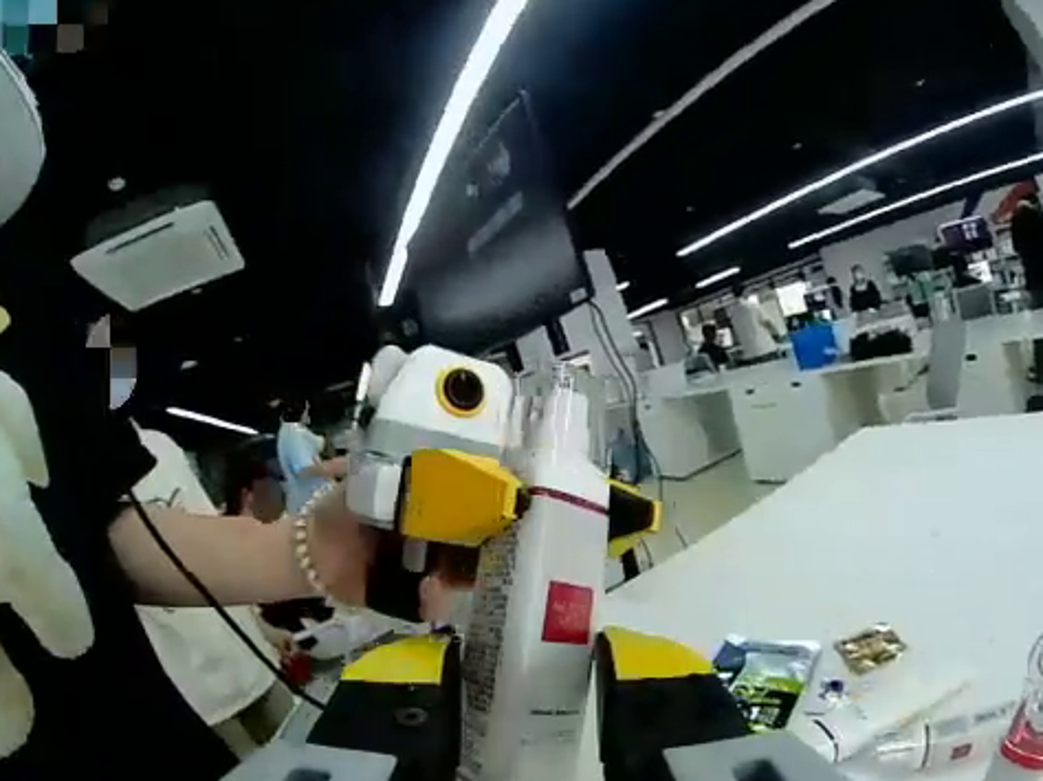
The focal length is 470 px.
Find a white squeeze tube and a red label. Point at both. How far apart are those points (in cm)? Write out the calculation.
White squeeze tube: at (527, 656), depth ≈ 9.3 cm
Red label: at (571, 601), depth ≈ 10.1 cm
Offset across the image ≈ 1.4 cm
Depth offset = 10.1 - 9.3 = 0.8 cm
Total distance = √(offset across the image² + depth offset²) = √(1.4² + 0.8²) = 1.6 cm
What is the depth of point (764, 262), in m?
5.373
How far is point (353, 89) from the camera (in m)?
1.788
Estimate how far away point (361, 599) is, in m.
0.242
